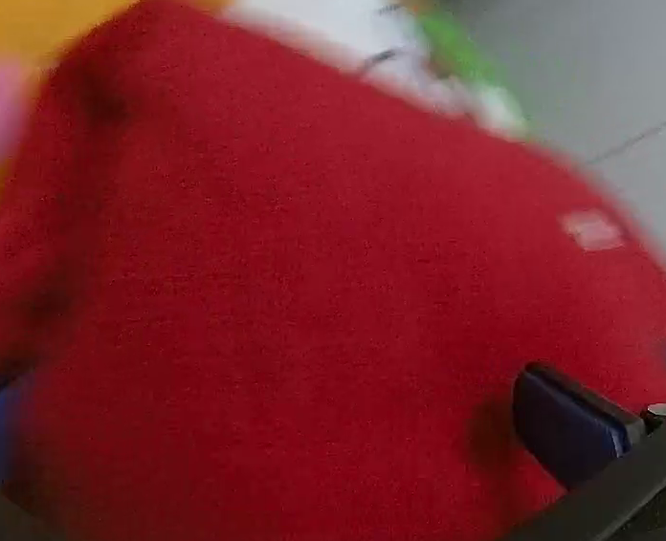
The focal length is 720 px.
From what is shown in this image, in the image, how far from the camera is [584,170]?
1.077 meters

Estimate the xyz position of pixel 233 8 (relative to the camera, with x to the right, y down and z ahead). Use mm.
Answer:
(-45, -120, 312)

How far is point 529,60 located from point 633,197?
372 mm

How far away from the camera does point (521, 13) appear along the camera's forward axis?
1288 millimetres

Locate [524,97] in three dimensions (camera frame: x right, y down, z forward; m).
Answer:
(0.345, -0.301, 1.223)

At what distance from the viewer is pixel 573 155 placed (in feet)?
3.621

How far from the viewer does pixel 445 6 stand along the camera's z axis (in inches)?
57.35

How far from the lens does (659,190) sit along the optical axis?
97.7 centimetres

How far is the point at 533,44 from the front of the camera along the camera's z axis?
124.4 cm

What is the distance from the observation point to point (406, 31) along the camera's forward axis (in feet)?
1.597

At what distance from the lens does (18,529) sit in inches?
2.69

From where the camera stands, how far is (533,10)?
1.273m

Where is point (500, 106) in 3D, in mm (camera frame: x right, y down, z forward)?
(148, -141, 604)
